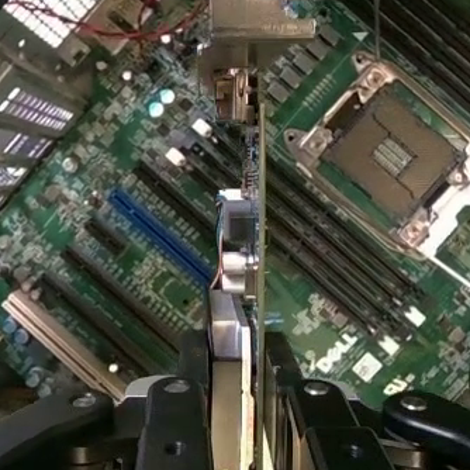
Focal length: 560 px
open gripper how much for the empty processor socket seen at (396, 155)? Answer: 6.0 cm
